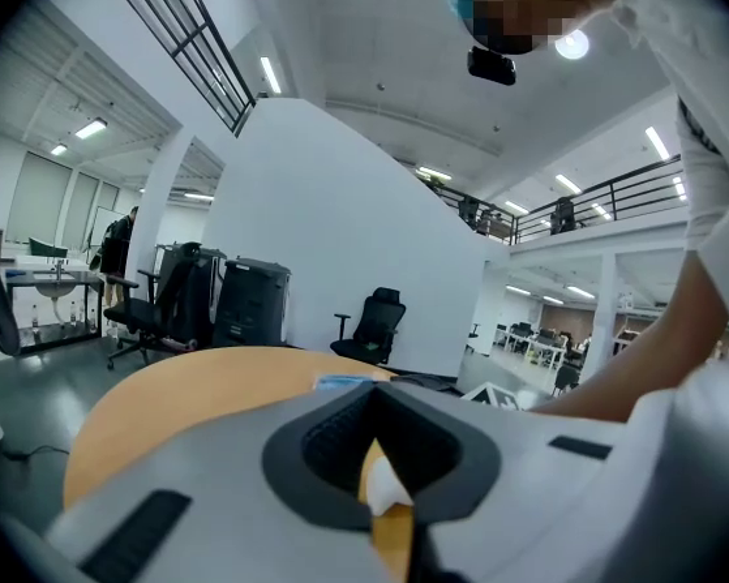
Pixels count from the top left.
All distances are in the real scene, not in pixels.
Measure the point at (389, 317) to the point at (286, 235), straight line. A rough figure will do. Answer in a sentence.
Answer:
The vector from the point at (389, 317) to the point at (286, 235) has a length of 1.5 m.
From this vantage point, how far off is the point at (247, 196)? A rough figure will do. Tell me briefly.
Answer:
The point at (247, 196) sits 2.1 m from the camera.
How far does the camera sit from the point at (286, 235)? A rough figure will do. Use a full sentence.
Answer:
The distance from the camera to the point at (286, 235) comes out to 2.2 m.
distance from camera to the point at (464, 256)? A rough figure will do. Answer in a sentence.
Answer:
The range from the camera to the point at (464, 256) is 2.4 m.
Taking depth into account, what's the distance between the point at (449, 333) and the point at (247, 196)? A rough figure will do. Answer in a sentence.
Answer:
The segment joining the point at (449, 333) and the point at (247, 196) has a length of 3.1 m.
